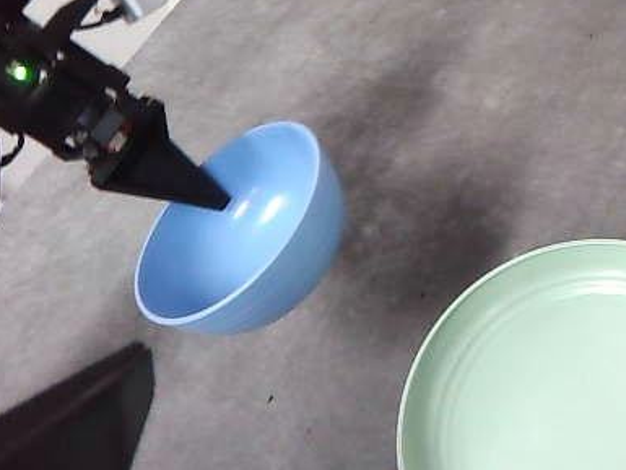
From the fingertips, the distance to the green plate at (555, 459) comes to 11.3 inches.
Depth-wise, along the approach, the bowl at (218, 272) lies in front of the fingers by 12.1 inches.
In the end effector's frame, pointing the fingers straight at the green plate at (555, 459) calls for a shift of 2.7 inches to the right and 7.7 inches down.
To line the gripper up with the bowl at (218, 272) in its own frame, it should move 5.0 inches to the left and 5.7 inches down.
